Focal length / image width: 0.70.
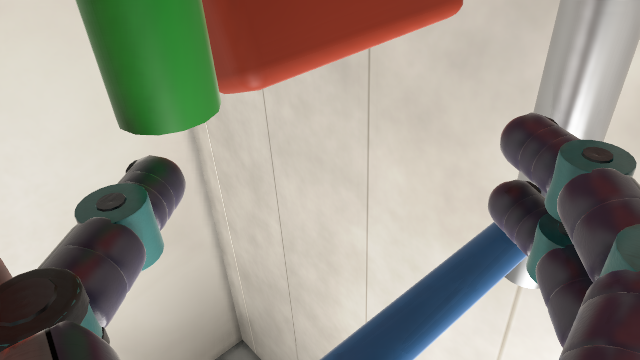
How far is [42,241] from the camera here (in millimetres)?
1171

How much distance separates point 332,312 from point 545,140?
111.4 centimetres

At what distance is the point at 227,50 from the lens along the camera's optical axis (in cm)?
18.2

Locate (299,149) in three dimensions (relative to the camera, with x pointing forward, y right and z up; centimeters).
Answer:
(94.7, -4.3, 6.4)

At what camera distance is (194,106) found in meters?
0.105

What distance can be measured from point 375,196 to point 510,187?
2.325ft

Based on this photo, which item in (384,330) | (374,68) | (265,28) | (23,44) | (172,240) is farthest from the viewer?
(172,240)

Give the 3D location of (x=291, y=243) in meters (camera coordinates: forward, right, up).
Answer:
(1.166, -0.073, -0.164)

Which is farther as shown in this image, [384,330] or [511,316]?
[511,316]

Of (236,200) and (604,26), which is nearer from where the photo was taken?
(604,26)

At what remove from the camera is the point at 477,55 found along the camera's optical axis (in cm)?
55.3

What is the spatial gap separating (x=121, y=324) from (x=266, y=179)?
2.494ft

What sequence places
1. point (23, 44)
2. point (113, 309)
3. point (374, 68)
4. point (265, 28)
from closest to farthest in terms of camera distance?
1. point (113, 309)
2. point (265, 28)
3. point (374, 68)
4. point (23, 44)

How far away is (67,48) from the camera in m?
1.034

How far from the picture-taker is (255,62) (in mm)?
182

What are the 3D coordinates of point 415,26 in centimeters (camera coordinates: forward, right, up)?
(24.2, 5.1, 8.2)

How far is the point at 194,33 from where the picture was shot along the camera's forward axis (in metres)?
0.099

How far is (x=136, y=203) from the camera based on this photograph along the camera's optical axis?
0.325ft

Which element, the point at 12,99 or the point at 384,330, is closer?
the point at 384,330

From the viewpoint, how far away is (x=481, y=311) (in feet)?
2.427

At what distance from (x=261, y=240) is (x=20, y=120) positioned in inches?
25.98

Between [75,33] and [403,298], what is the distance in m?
1.041

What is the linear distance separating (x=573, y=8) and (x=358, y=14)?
6.44 inches
